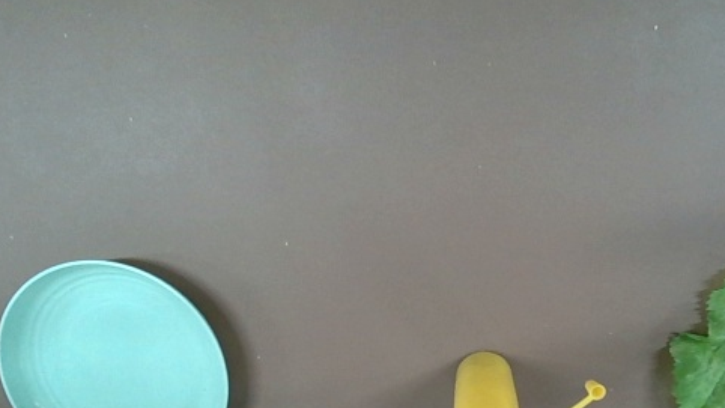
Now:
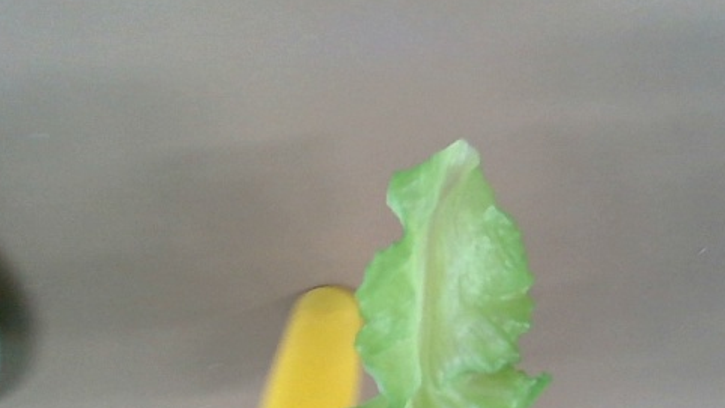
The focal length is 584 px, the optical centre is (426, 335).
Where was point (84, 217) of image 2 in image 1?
[307, 301]
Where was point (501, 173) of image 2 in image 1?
[620, 256]
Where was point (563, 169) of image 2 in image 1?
[668, 250]
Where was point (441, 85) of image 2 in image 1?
[573, 194]
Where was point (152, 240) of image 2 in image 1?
[353, 317]
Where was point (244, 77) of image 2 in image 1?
[433, 196]
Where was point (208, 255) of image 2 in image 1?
[393, 328]
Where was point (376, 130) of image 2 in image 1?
[525, 228]
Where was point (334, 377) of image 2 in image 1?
[507, 402]
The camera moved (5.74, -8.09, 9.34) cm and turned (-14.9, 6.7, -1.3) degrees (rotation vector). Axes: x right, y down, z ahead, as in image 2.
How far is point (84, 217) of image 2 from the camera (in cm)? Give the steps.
Same point in image 1: (307, 301)
Lens distortion: small
Corrected for the turn = (307, 301) rotated by (14.9, -6.7, 1.3) degrees = (228, 135)
Parallax in x = 228 - 84 = 144 px
Pixels from centre = 228 - 426 = -198 px
Depth = (focal length · move right - pixels from centre · move ahead) / parallax = (584 · 5.74 - (-198) · 9.34) / 144 = (3352.16 - (-1849.32)) / 144 = 5201.48 / 144 = 36.1 cm
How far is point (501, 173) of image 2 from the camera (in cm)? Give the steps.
Same point in image 1: (620, 256)
Lens distortion: small
Corrected for the turn = (620, 256) rotated by (14.9, -6.7, 1.3) degrees = (561, 101)
Parallax in y = 101 - 173 = -72 px
Pixels from centre = 101 - 335 = -234 px
Depth = (focal length · move down - pixels from centre · move ahead) / parallax = (584 · (-8.09) - (-234) · 9.34) / (-72) = (-4724.56 - (-2185.56)) / (-72) = -2539 / (-72) = 35.3 cm
